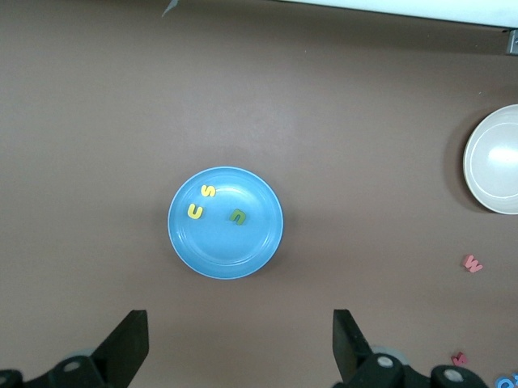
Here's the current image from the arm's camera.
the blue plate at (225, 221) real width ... 197 millimeters
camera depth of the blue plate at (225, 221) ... 558 millimeters
